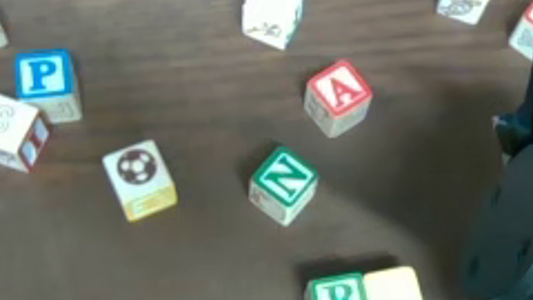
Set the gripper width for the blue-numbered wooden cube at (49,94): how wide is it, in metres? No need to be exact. 0.03 m
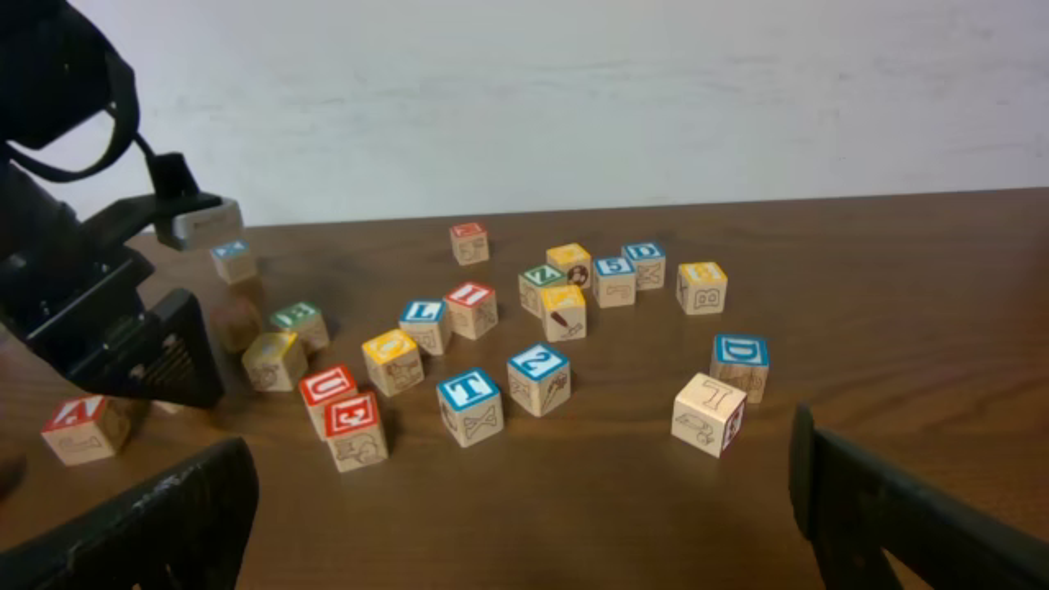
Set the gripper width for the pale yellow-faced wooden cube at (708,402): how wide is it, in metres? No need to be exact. 0.04 m
